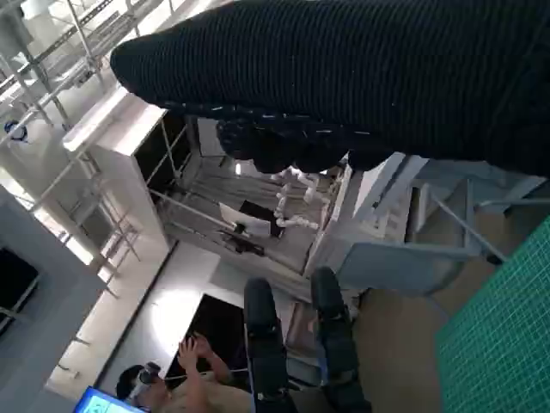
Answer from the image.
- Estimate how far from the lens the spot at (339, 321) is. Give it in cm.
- 17.2 centimeters
